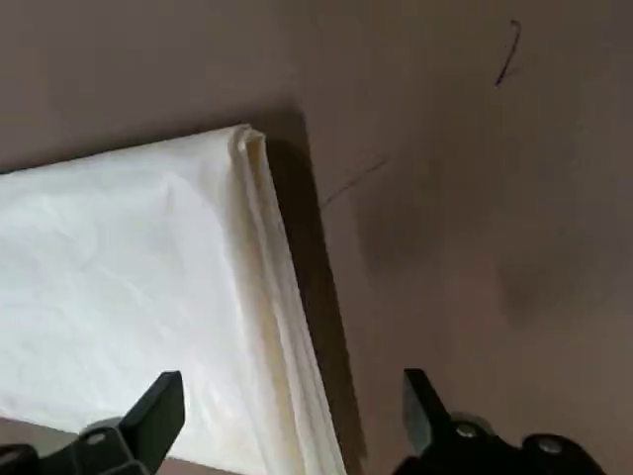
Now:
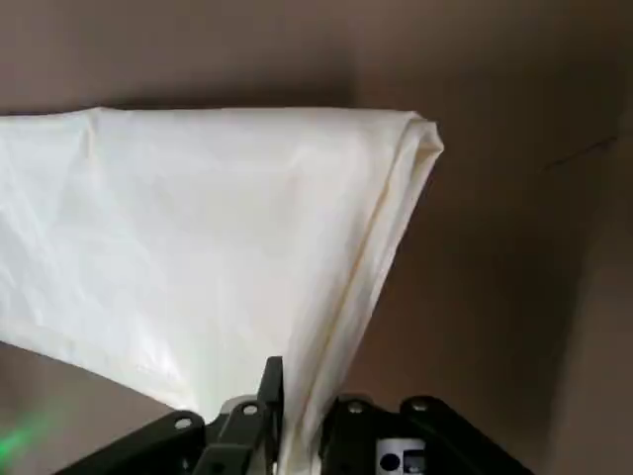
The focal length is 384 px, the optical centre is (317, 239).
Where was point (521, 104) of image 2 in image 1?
[287, 154]
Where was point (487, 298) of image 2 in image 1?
[312, 327]
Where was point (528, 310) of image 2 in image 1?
[347, 334]
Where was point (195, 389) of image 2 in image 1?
hidden
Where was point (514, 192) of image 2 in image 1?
[304, 231]
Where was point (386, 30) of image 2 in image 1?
[170, 101]
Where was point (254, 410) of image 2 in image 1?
on the gripper
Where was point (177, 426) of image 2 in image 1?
on the gripper
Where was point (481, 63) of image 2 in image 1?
[247, 123]
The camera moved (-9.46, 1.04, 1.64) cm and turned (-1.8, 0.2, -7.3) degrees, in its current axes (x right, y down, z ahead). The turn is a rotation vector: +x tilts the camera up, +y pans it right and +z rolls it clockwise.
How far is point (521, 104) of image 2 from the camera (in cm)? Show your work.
In image 1: (287, 154)
Lens distortion: small
Corrected for the turn = (287, 154) rotated by (1.8, -0.2, 7.3) degrees = (297, 138)
Shift in x = 297 - 521 = -224 px
Pixels from centre = 297 - 317 = -20 px
Depth = (focal length × move right - pixels from centre × move ahead) / shift = (384 × (-9.46) - (-20) × 1.64) / (-224) = (-3632.64 - (-32.8)) / (-224) = -3599.84 / (-224) = 16.1 cm
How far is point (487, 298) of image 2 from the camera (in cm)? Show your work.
In image 1: (312, 327)
Lens distortion: small
Corrected for the turn = (312, 327) rotated by (1.8, -0.2, 7.3) degrees = (300, 313)
Shift in x = 300 - 487 = -187 px
Pixels from centre = 300 - 317 = -17 px
Depth = (focal length × move right - pixels from centre × move ahead) / shift = (384 × (-9.46) - (-17) × 1.64) / (-187) = (-3632.64 - (-27.88)) / (-187) = -3604.76 / (-187) = 19.3 cm
